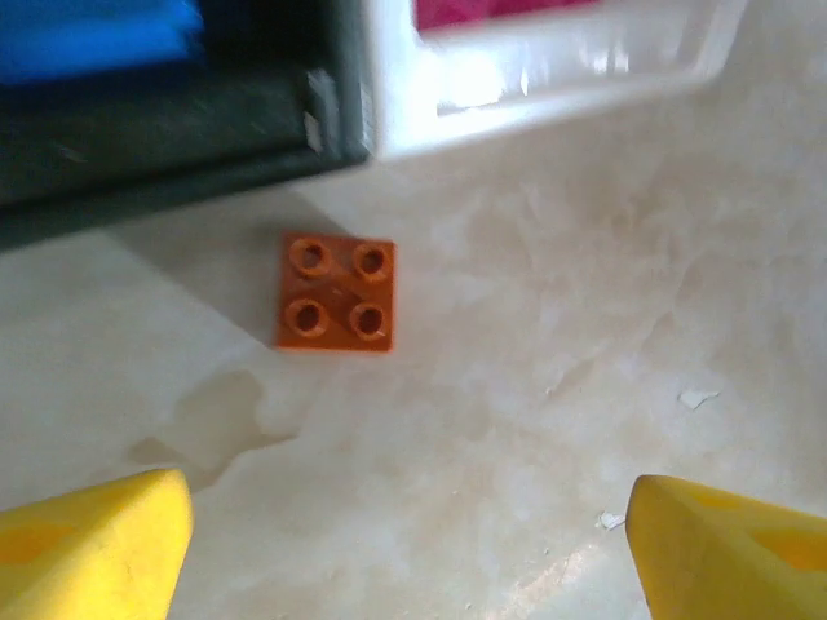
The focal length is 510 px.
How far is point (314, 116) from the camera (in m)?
0.122
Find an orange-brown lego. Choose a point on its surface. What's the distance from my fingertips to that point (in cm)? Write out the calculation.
Where the fingertips would meet: at (409, 499), depth ≈ 9.4 cm
Orange-brown lego: at (337, 278), depth ≈ 13.6 cm
Ahead = object depth - fingertip depth = 13.6 - 9.4 = 4.2 cm
Right of the fingertips ≈ -1.9 cm
Down from the fingertips ≈ -4.4 cm
Straight-line distance = √(ahead² + right² + down²) = √(4.2² + (-1.9)² + (-4.4)²) = 6.4 cm
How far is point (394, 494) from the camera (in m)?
0.150
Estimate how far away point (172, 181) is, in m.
0.119
